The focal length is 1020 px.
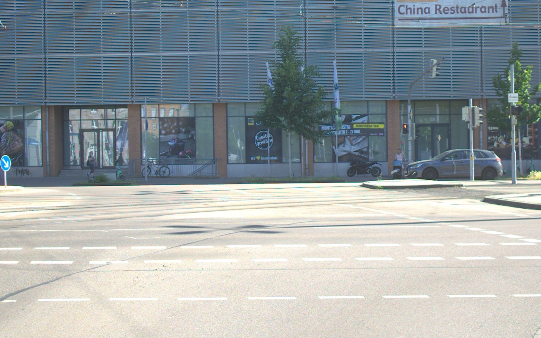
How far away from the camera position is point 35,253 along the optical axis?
14.1 meters

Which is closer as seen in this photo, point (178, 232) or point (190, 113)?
point (178, 232)

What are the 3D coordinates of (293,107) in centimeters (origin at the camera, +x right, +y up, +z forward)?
(122, 324, 5355)

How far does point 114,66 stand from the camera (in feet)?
207

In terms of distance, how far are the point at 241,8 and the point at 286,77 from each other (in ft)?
16.6

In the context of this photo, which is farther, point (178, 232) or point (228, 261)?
point (178, 232)

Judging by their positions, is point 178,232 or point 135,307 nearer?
point 135,307

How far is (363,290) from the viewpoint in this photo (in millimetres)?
10863

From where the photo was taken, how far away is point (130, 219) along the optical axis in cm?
2062

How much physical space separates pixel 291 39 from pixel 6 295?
4485 centimetres

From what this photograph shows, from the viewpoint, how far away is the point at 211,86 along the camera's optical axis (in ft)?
205

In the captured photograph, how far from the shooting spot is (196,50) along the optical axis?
62613 mm

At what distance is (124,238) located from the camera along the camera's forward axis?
53.3ft

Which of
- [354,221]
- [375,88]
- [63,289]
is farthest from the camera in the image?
[375,88]

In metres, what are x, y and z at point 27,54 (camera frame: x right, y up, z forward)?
(-15.04, 7.04, 62.93)

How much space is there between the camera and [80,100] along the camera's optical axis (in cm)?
6316

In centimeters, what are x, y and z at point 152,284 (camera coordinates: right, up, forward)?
(-132, -128, 1140)

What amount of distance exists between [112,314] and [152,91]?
54.1 metres

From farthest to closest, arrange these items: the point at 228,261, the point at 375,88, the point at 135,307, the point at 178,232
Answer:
the point at 375,88 > the point at 178,232 > the point at 228,261 > the point at 135,307

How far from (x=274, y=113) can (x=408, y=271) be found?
139 ft

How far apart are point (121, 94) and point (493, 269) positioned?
52.2 metres

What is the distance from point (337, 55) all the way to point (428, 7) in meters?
6.24

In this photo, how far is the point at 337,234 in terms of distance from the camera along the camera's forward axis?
17.0 m
